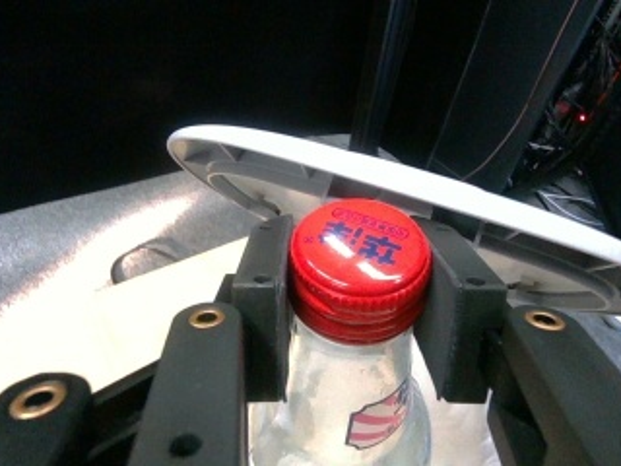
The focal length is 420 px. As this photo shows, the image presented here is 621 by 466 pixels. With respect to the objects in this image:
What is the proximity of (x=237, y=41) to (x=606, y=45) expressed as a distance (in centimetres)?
137.5

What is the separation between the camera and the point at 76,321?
516 millimetres

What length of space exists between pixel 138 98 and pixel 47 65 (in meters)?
0.235

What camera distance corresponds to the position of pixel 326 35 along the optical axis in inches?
53.54

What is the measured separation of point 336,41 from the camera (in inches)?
54.80

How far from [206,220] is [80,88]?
61.4cm

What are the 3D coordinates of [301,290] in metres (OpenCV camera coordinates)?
(-0.002, 0.011, 0.084)

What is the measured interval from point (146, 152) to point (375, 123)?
796 mm

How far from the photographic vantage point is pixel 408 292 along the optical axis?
8.1 cm

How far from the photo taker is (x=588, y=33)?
1.579m

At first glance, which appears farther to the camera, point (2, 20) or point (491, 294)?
point (2, 20)

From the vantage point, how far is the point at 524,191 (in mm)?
1724

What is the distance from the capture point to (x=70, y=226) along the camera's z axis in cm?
147.9

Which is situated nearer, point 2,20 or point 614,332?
point 2,20

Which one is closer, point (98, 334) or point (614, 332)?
point (98, 334)

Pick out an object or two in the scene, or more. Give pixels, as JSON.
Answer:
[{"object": "red cap", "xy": [359, 255]}]

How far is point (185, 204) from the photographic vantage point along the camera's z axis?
1605 mm

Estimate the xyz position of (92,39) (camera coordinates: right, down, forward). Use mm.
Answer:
(-540, -478, 1031)
